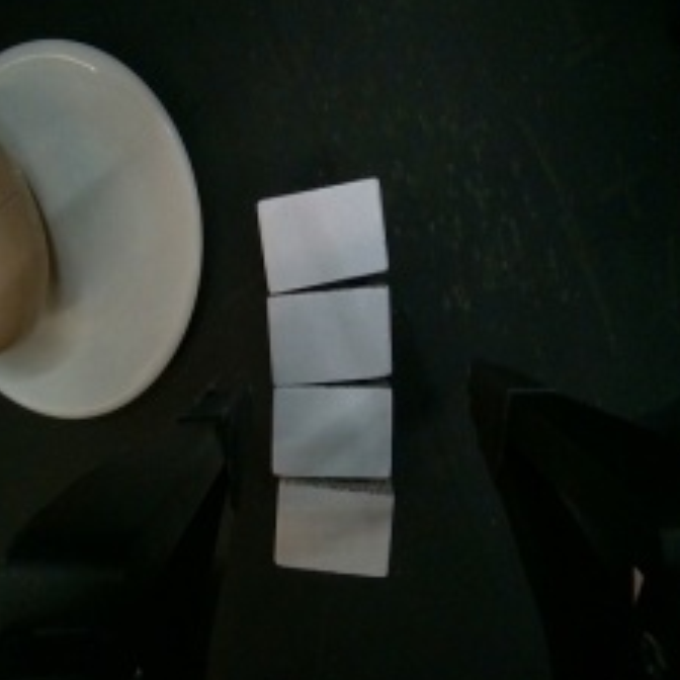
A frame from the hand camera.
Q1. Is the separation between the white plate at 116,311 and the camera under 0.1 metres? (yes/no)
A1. no

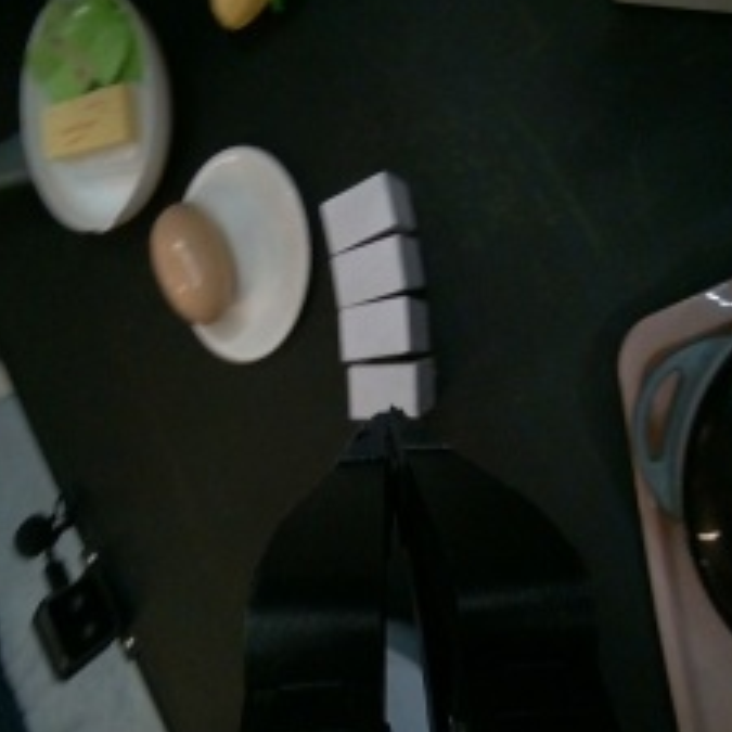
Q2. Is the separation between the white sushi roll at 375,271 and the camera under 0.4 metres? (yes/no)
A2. yes

